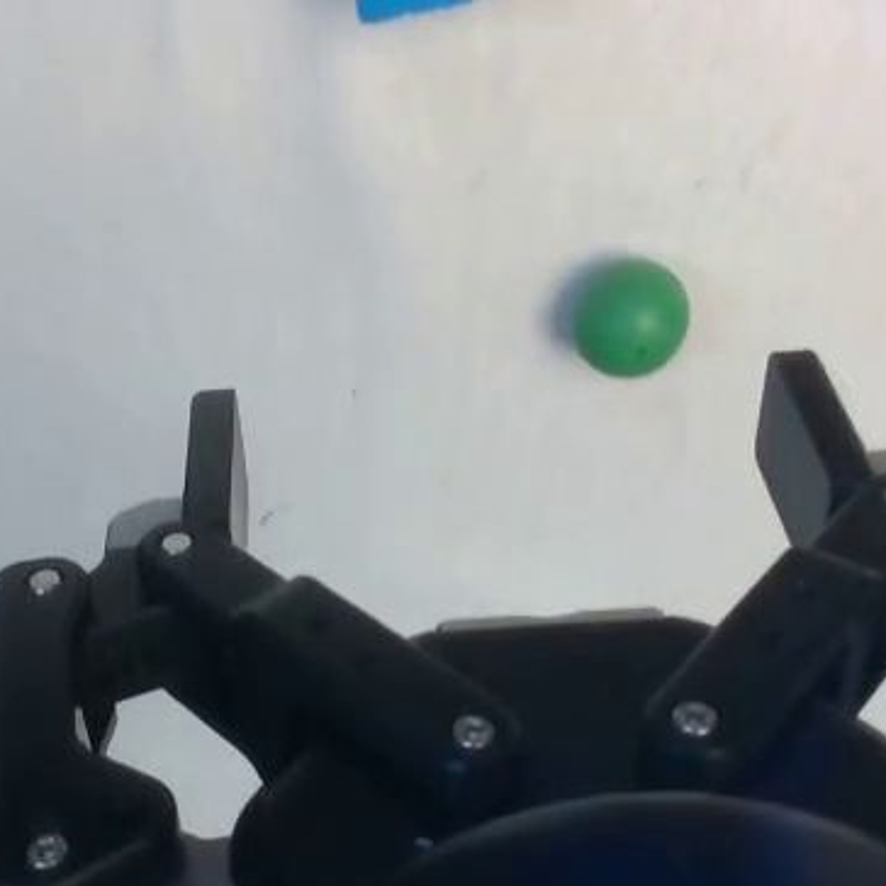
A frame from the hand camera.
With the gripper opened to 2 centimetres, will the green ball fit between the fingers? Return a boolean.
false
